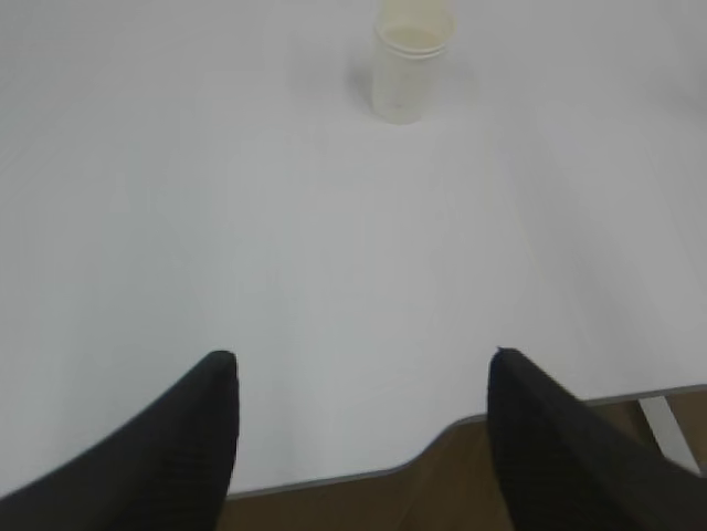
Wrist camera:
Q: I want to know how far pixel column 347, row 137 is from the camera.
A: Roughly 45.5 centimeters
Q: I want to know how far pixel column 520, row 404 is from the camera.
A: Roughly 9.8 centimeters
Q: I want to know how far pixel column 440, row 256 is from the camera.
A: Roughly 39.1 centimeters
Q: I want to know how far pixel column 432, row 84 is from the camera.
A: Roughly 42.4 centimeters
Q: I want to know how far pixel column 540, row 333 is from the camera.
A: Roughly 35.5 centimeters
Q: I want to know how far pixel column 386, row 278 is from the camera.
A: Roughly 37.8 centimeters
